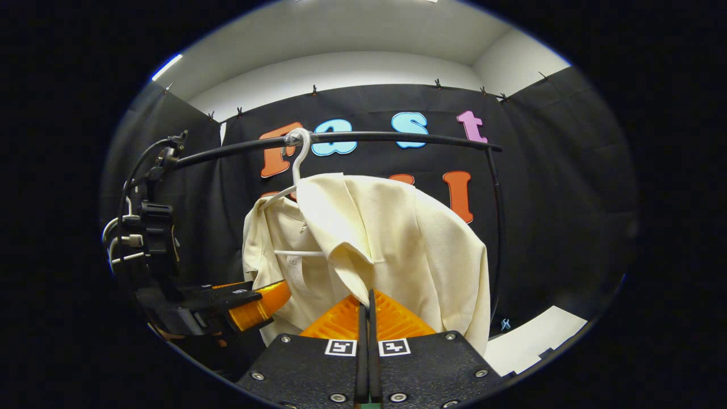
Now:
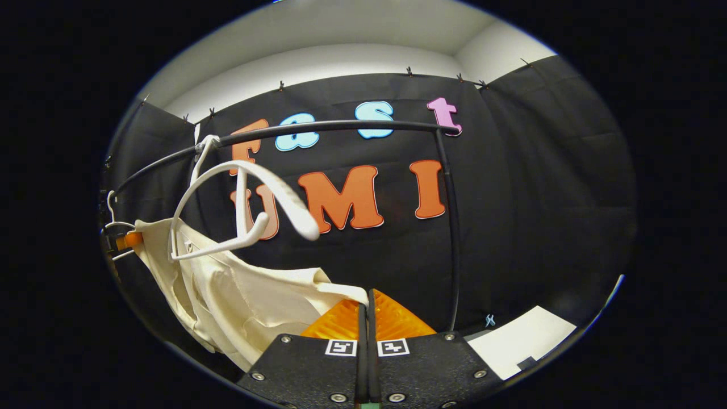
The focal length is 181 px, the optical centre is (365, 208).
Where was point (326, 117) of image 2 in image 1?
[365, 126]
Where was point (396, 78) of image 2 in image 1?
[427, 89]
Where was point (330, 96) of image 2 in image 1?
[366, 104]
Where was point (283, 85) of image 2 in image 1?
[316, 89]
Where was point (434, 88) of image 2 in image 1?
[461, 101]
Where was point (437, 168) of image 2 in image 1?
[467, 179]
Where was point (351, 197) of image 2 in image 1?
hidden
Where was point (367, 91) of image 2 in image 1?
[401, 101]
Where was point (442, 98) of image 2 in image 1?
[470, 111]
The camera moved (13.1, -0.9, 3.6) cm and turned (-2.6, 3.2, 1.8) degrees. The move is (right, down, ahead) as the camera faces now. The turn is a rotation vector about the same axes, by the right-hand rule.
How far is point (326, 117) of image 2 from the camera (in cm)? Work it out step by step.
Match in image 1: (365, 126)
Lens distortion: too large to triangulate
Estimated depth ≈ 84.1 cm
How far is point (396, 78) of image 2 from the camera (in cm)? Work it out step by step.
Match in image 1: (427, 89)
Lens distortion: too large to triangulate
Estimated depth ≈ 86.1 cm
